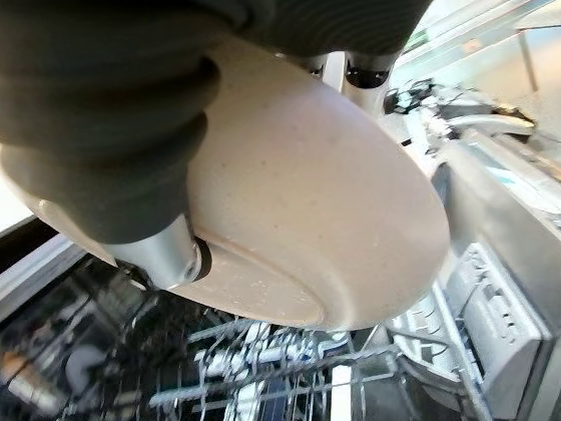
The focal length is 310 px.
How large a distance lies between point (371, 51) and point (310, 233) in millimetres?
53

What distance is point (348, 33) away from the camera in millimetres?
82

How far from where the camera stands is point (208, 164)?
79mm

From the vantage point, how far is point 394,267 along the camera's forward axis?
0.104m

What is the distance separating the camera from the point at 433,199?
10.4cm

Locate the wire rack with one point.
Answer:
(248,378)

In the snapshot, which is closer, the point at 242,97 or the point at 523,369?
the point at 242,97

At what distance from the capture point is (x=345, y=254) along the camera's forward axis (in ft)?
0.309

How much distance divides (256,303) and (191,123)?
105mm

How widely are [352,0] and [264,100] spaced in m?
0.027

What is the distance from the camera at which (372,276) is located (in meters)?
0.103

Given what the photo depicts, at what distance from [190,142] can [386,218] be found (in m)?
0.059

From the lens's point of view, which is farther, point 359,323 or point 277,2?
point 359,323

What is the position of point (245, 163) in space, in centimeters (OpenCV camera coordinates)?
(-0.9, -1.2, 8.0)

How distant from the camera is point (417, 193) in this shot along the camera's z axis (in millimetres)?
98

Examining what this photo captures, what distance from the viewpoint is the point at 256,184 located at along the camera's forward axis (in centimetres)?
8.1

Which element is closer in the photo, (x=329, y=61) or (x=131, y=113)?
(x=131, y=113)

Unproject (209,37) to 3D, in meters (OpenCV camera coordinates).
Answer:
(-0.012, -0.029, 0.053)
